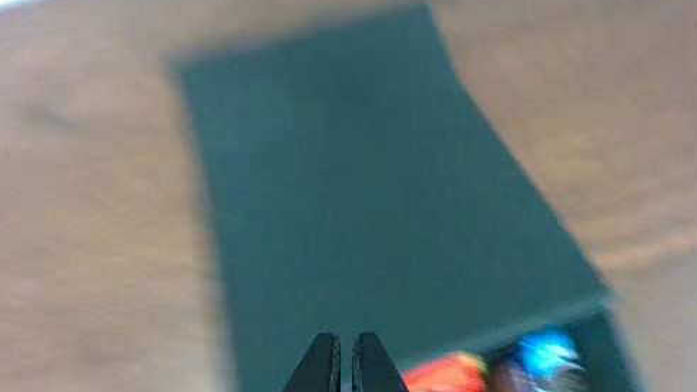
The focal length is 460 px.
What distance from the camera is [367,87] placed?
0.34 meters

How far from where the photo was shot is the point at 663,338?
314 millimetres

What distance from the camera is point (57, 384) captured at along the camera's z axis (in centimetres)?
28.6

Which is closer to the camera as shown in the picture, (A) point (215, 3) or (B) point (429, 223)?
(B) point (429, 223)

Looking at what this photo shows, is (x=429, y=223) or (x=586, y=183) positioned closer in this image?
(x=429, y=223)

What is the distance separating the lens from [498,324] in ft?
0.76

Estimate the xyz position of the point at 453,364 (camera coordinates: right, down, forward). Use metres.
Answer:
(0.052, 0.082, 0.227)

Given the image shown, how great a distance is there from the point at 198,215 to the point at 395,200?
0.439ft

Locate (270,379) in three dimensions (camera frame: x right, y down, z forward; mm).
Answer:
(-38, 88, 222)

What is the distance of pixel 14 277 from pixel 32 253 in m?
0.02

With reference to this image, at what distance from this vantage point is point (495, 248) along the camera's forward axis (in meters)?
0.26

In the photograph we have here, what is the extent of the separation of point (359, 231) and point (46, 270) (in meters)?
0.21

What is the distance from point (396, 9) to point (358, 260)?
205mm

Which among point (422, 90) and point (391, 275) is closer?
point (391, 275)

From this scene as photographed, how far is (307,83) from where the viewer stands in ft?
1.11

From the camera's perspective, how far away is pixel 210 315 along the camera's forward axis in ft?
0.98

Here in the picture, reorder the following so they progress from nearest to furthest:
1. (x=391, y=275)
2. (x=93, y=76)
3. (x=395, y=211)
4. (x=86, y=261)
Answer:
(x=391, y=275), (x=395, y=211), (x=86, y=261), (x=93, y=76)

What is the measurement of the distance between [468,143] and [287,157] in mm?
122

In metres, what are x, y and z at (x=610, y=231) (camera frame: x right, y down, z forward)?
(0.186, 0.025, 0.327)

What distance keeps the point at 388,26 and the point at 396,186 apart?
13.6 cm

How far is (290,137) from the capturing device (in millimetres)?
325

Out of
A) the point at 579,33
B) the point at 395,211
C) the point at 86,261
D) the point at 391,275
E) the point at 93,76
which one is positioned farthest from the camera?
the point at 579,33

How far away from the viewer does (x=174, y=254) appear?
30.7cm
